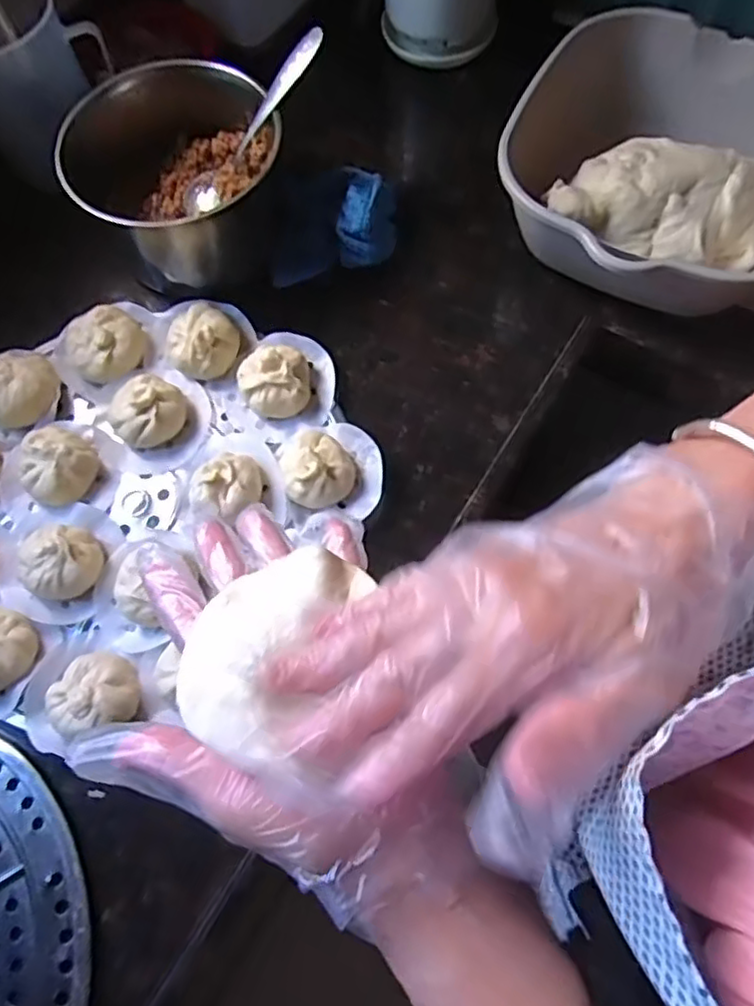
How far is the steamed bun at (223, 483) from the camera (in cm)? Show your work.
Edges: (189, 486), (266, 486)
True size ≈ 5.9 cm
Apparent size = 266 - 189 = 77 px
Focal length ≈ 660 px
Depth = focal length × true size / apparent size = 660 × 5.9 / 77 = 50.6 cm
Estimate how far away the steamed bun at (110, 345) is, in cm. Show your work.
Edges: (70, 367), (140, 324)
True size ≈ 7.0 cm
Apparent size = √((140 - 70)² + (367 - 324)²) = 82 px
Depth = focal length × true size / apparent size = 660 × 7.0 / 82 = 56.3 cm
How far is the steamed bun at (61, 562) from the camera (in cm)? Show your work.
Edges: (17, 561), (106, 561)
True size ≈ 6.6 cm
Apparent size = 106 - 17 = 89 px
Depth = focal length × true size / apparent size = 660 × 6.6 / 89 = 48.9 cm
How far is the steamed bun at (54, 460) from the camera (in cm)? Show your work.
Edges: (15, 465), (102, 465)
True size ≈ 6.9 cm
Apparent size = 102 - 15 = 87 px
Depth = focal length × true size / apparent size = 660 × 6.9 / 87 = 52.3 cm
